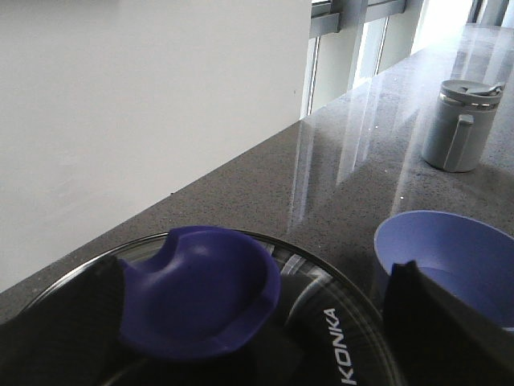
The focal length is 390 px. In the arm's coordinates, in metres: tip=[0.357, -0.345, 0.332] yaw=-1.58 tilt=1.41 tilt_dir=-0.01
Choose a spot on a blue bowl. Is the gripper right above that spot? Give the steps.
Blue bowl: at (458, 251)
Going straight down, the gripper lands at: (254, 329)
Error right in the image ≈ 0.210 m
Error up in the image ≈ 0.226 m
Image right, in the arm's axes = (cos(yaw), sin(yaw)) = (cos(-1.58), sin(-1.58)) = (-0.009, -1.000)
Image up, in the arm's axes = (-sin(yaw), cos(yaw)) = (1.000, -0.009)
Move = error right × image right + error up × image up = 0.210 × (-0.009, -1.000) + 0.226 × (1.000, -0.009) = (0.224, -0.212) m
Target = tip + move = (0.357, -0.345) + (0.224, -0.212) = (0.581, -0.557) m
Length of the move = √(0.224² + (-0.212)²) = 0.308 m
Lined up (within 0.02 m)? 0.308 ≥ 0.02, so no
